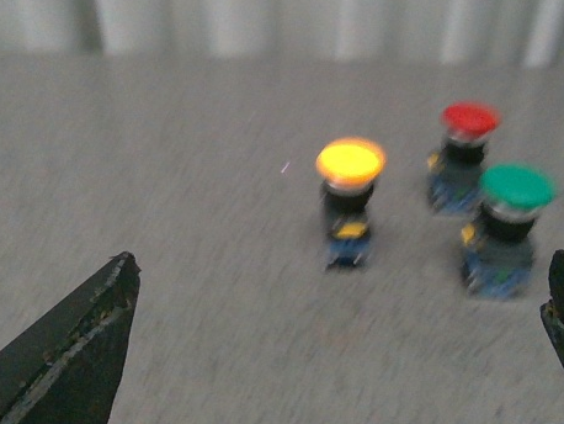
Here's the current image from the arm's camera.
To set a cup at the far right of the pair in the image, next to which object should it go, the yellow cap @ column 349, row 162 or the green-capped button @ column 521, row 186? The green-capped button
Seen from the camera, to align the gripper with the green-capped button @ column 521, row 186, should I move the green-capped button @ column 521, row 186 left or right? Left
